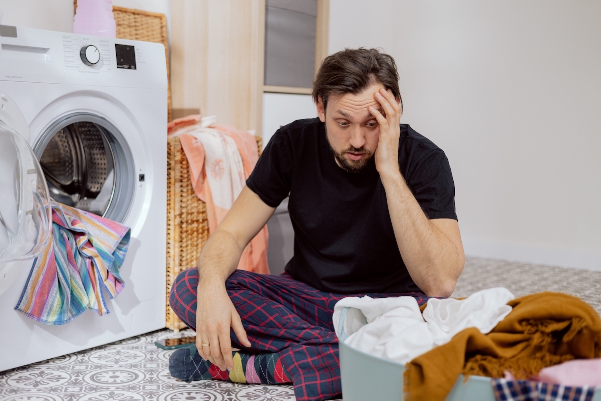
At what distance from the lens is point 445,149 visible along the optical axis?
11.6ft

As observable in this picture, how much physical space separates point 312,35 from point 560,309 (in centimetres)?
258

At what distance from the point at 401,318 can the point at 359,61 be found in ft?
2.30

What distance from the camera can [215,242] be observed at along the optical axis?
1.39m

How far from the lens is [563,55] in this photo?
3.06 m

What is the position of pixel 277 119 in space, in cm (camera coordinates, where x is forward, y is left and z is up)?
(282, 12, 42)

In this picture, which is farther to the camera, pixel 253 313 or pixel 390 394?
pixel 253 313

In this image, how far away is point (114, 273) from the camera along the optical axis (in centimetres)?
164

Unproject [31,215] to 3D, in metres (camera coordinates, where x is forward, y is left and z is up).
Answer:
(1.30, 0.64, -0.04)

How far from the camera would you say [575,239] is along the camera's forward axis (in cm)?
308

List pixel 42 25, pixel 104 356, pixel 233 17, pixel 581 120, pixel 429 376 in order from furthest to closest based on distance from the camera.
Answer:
1. pixel 581 120
2. pixel 233 17
3. pixel 42 25
4. pixel 104 356
5. pixel 429 376

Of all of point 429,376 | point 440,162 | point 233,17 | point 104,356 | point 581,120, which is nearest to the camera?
point 429,376

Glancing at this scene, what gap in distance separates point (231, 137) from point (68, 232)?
698 millimetres

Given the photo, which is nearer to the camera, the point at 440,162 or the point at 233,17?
the point at 440,162

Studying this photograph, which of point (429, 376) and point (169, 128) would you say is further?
point (169, 128)

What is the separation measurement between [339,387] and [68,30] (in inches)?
68.0

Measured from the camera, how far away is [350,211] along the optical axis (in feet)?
4.71

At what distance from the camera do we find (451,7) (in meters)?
3.47

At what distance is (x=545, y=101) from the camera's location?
3.12 m

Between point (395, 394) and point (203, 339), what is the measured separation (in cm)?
52

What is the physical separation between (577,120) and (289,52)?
1.65 meters

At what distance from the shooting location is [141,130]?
1.74 meters

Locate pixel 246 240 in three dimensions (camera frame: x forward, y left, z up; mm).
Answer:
(1475, 147, -110)
